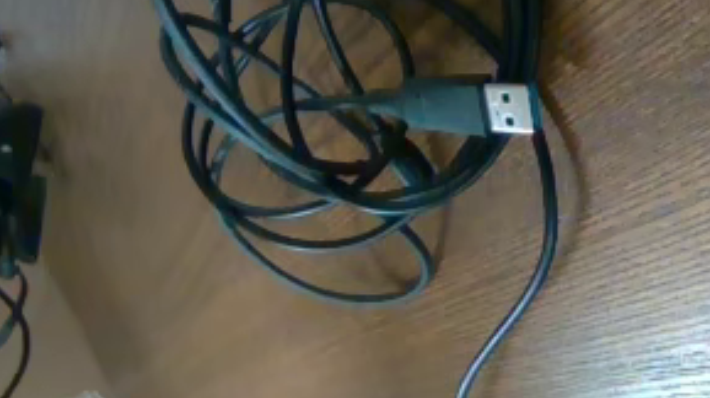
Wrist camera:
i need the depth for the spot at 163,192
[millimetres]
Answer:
523 mm
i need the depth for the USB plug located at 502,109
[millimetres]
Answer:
192 mm
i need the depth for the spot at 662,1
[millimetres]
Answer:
161 mm
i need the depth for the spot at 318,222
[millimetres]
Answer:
348 mm
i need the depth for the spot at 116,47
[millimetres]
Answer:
492 mm
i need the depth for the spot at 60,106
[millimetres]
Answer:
669 mm
